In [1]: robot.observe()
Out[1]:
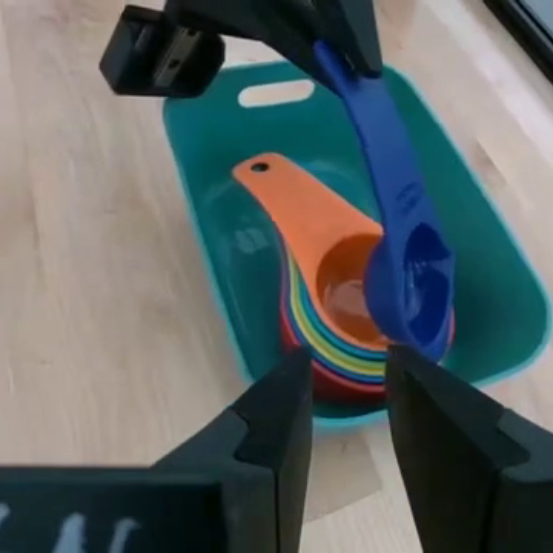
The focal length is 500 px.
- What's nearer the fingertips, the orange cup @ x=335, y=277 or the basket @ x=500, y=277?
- The orange cup
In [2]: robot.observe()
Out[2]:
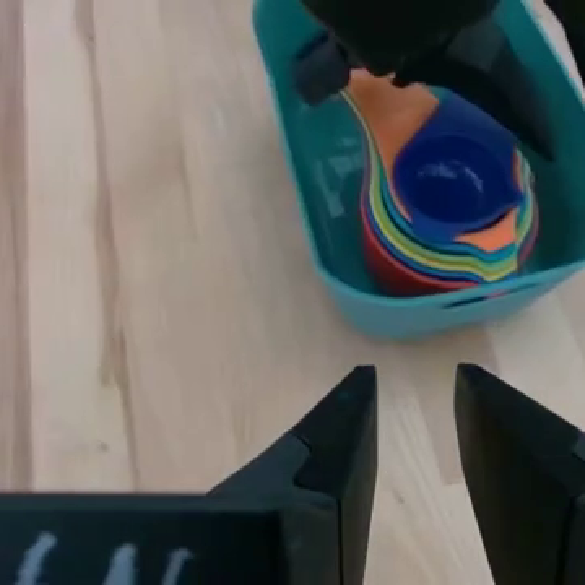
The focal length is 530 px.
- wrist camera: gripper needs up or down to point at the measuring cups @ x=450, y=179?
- Up
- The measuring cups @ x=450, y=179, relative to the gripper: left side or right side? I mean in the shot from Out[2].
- Right
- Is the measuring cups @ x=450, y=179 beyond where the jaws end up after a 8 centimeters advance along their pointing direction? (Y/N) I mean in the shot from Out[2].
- Y
